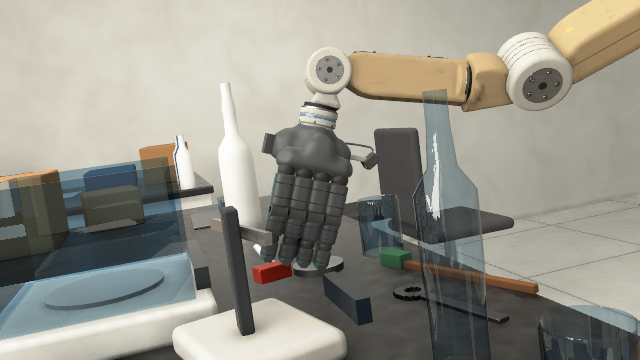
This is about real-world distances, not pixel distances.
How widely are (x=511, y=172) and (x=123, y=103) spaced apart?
3.32 meters

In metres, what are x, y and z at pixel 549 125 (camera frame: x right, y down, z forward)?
(2.086, -0.495, 5.148)

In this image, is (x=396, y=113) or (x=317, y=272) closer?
(x=317, y=272)

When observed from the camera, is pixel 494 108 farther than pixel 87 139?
Yes

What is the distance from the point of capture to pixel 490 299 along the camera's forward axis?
0.91 metres

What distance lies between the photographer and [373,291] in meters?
1.03

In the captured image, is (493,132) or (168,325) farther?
(493,132)

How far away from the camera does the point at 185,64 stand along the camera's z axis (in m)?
4.18

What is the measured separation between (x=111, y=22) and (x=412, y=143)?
2.56 m

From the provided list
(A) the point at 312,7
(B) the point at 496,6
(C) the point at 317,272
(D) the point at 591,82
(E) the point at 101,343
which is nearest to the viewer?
(E) the point at 101,343

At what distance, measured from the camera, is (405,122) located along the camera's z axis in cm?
473.3

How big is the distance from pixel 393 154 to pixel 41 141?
257.5cm

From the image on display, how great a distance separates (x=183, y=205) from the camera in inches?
111.72

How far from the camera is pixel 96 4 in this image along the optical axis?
398.0 cm

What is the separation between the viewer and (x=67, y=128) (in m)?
3.99

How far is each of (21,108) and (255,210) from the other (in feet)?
9.41

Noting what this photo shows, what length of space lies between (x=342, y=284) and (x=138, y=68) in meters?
3.66

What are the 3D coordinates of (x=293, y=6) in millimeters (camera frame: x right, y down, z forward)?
(-205, -1344, 4386)

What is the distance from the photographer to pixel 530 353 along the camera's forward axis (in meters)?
0.71

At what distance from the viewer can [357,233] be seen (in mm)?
1517

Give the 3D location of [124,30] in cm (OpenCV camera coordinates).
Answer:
(-139.7, -106.8, 404.6)

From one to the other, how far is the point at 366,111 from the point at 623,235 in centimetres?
214.8

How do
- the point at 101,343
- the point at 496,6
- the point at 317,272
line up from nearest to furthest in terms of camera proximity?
the point at 101,343
the point at 317,272
the point at 496,6
